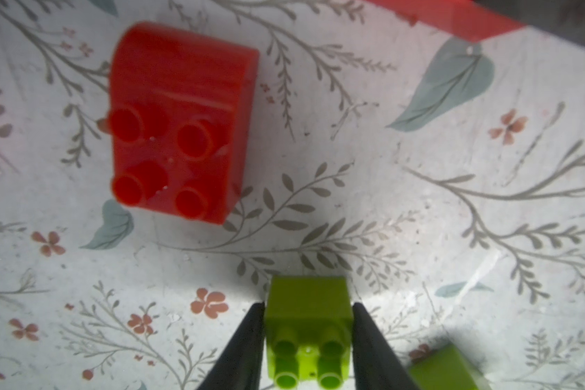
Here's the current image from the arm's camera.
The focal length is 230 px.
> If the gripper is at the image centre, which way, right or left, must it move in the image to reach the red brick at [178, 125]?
Left
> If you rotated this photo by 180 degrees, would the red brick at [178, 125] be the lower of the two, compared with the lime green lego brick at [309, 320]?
Yes
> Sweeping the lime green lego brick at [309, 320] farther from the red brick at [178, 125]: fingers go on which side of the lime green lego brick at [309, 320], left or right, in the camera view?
Left
